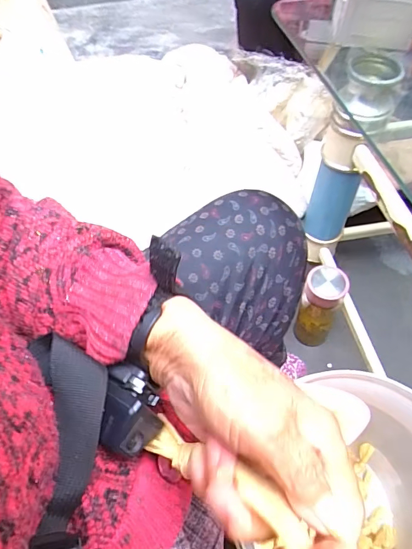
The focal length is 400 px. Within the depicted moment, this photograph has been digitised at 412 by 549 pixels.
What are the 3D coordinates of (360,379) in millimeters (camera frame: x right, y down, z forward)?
(193, 132, 493)

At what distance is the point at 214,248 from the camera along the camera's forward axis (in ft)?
1.199

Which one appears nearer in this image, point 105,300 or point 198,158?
point 105,300

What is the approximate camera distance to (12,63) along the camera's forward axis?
1.018 metres

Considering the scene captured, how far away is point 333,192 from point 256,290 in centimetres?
37.1

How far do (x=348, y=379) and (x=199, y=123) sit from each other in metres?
0.642

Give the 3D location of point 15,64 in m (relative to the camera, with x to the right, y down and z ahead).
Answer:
(-0.480, -0.530, 1.022)

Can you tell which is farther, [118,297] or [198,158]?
[198,158]

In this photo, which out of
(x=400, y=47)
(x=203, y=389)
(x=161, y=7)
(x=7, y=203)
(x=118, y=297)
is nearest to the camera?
(x=203, y=389)

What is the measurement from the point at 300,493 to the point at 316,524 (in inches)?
0.60

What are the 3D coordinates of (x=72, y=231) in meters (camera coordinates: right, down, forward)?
(-0.087, -0.028, 0.261)

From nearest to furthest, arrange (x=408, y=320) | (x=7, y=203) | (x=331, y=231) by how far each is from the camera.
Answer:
(x=7, y=203)
(x=331, y=231)
(x=408, y=320)

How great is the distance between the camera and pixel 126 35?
150.3 cm

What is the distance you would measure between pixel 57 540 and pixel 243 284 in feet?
0.782

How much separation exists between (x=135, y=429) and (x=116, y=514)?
4.2cm

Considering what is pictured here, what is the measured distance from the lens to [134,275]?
9.28 inches

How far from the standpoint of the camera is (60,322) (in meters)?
0.245

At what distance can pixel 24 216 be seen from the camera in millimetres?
263

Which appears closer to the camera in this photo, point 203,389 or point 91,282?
point 203,389

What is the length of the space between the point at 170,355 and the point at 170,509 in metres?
0.102

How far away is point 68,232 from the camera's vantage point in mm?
260

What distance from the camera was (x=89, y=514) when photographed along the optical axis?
7.90 inches

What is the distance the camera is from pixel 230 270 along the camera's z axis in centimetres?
36.4
